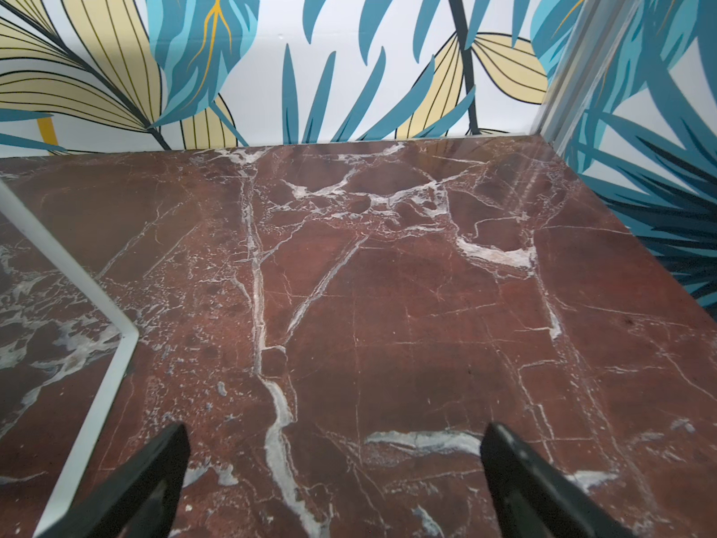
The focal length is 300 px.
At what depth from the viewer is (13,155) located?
0.383 meters

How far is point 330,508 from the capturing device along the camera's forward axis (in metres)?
0.156

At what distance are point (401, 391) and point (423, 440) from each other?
0.091 ft

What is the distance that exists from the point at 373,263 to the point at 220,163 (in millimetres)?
234

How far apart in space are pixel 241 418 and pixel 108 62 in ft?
1.363

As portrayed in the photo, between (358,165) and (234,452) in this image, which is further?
(358,165)

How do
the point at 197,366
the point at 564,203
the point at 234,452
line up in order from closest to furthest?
1. the point at 234,452
2. the point at 197,366
3. the point at 564,203

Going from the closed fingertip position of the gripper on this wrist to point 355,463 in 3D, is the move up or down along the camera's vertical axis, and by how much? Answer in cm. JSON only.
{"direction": "down", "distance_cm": 5.1}

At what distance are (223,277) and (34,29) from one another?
14.09 inches

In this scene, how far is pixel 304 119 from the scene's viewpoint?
1.325 ft

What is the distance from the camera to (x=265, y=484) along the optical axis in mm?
160

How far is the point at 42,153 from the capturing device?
0.388 metres

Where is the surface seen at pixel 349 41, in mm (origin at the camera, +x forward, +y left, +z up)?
(351, 12, 248)

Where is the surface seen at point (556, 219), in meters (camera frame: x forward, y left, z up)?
(0.306, -0.187, 0.044)

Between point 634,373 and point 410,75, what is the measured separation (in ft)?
1.160

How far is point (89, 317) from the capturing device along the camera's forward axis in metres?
0.217

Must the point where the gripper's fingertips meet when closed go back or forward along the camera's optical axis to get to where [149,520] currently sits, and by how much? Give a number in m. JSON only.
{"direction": "back", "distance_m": 0.019}

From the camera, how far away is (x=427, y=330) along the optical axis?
22.3 cm

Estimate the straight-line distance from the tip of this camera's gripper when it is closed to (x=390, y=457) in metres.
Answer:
0.094

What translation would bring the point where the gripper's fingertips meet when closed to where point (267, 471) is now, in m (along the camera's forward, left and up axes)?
(0.068, 0.043, -0.054)

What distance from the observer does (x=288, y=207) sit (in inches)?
12.03

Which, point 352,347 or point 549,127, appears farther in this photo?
point 549,127

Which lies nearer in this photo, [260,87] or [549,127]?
[260,87]

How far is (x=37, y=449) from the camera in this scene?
0.528 ft

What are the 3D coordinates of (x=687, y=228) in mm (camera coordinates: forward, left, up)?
(297, -293, 34)

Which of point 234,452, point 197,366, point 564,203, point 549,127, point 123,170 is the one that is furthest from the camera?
point 549,127

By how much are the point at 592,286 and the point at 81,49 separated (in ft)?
1.857
